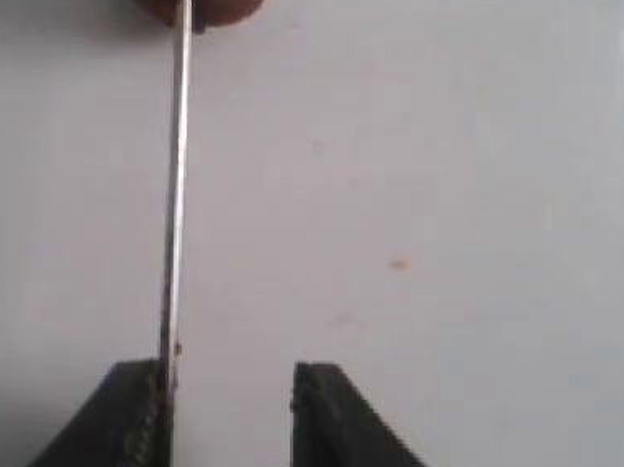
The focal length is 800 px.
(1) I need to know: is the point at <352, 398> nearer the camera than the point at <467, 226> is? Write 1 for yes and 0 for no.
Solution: 1
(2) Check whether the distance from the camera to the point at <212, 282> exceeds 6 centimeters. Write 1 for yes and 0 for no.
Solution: 1
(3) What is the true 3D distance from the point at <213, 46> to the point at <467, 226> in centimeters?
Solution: 5.7 centimeters
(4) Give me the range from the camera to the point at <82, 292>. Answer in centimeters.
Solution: 13.3 centimeters
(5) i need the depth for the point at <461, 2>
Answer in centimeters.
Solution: 15.2 centimeters
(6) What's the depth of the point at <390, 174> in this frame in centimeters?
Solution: 14.8 centimeters
